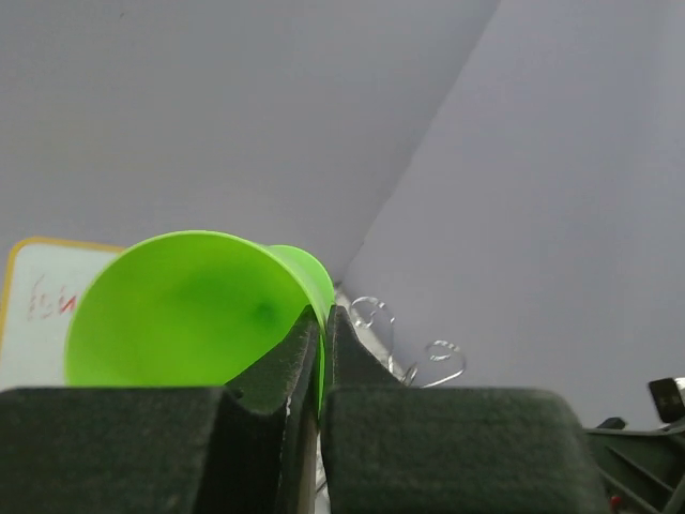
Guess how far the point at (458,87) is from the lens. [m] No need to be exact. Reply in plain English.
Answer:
The range from the camera to the point at (458,87) is 0.86 m.
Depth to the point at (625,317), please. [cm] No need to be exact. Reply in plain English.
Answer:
The depth of the point at (625,317) is 67 cm.
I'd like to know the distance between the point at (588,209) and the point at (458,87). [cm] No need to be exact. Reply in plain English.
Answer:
In the real scene, the point at (588,209) and the point at (458,87) are separated by 36 cm, point to point.
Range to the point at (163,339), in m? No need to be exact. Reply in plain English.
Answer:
From where the picture was taken, the point at (163,339) is about 0.16 m away.
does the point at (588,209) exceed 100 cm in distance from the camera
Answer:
No
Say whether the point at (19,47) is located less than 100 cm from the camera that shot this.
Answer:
Yes
